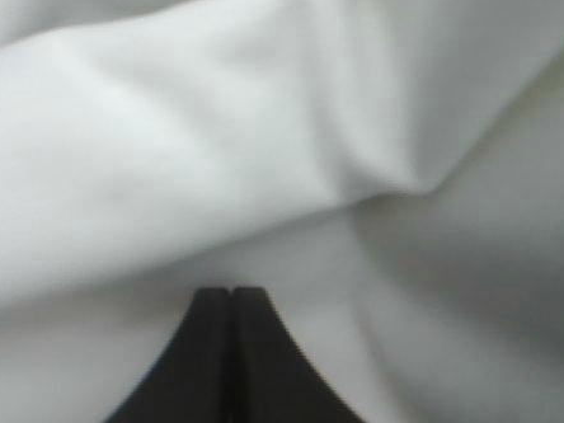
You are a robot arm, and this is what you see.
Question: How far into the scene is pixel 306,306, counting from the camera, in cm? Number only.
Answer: 13.1

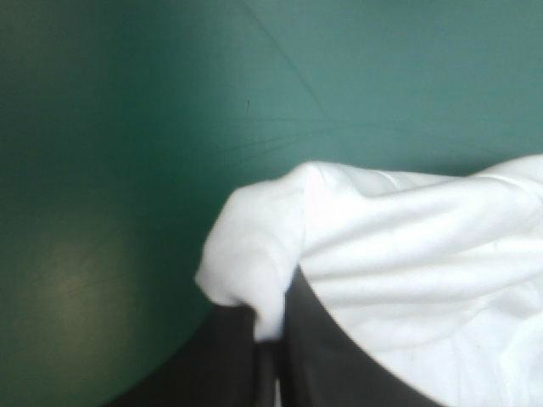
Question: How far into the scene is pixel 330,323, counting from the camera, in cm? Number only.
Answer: 8.5

